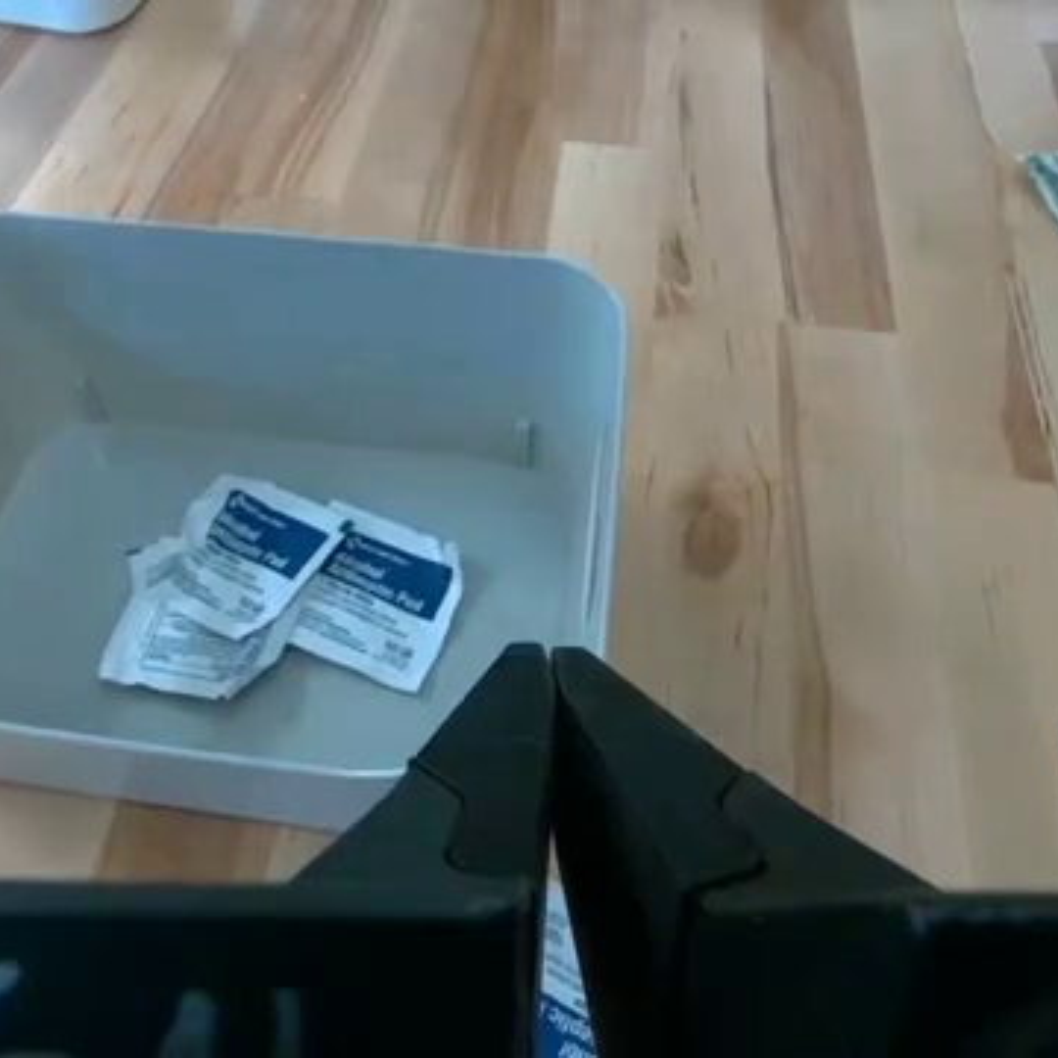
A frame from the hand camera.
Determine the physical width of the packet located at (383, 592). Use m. 0.042
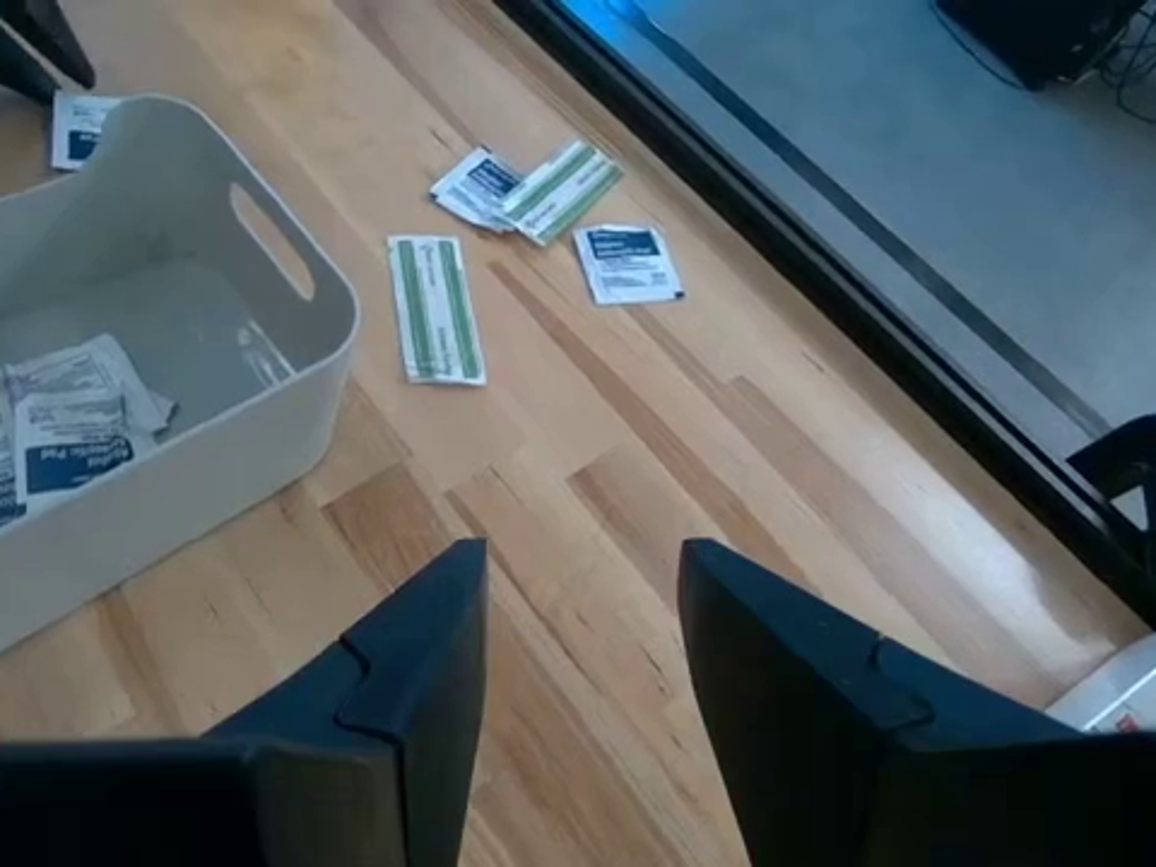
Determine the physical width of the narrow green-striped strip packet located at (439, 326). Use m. 0.035
